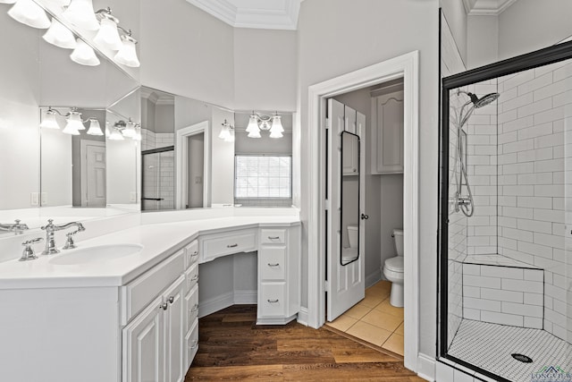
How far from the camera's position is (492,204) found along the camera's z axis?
8.27ft

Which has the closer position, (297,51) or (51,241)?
(51,241)

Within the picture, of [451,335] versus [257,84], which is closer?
[451,335]

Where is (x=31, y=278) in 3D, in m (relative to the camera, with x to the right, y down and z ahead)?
(-0.90, 0.31, 1.00)

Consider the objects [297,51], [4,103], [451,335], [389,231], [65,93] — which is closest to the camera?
[4,103]

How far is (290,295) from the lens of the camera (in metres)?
2.47

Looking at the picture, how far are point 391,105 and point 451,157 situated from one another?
177cm

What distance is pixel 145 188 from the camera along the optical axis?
2348mm

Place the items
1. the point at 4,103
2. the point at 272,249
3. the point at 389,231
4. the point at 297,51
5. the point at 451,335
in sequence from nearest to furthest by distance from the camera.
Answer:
the point at 4,103, the point at 451,335, the point at 272,249, the point at 297,51, the point at 389,231

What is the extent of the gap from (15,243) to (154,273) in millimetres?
620

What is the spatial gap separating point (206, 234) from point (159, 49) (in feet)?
5.38

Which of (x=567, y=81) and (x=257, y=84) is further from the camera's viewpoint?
(x=257, y=84)

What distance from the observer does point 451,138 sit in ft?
6.19

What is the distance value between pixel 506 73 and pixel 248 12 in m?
2.35

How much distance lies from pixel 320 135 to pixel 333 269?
1175 mm

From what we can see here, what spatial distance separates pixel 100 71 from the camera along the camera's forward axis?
1.80m

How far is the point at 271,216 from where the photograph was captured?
9.53 feet

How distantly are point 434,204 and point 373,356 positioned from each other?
3.85 ft

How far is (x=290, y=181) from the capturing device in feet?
9.70

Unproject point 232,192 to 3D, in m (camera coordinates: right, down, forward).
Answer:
(-0.54, 0.02, 2.90)

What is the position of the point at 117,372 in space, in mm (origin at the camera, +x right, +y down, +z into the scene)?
(-623, 671, 1048)

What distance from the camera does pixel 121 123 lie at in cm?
203

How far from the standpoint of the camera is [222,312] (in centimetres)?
272
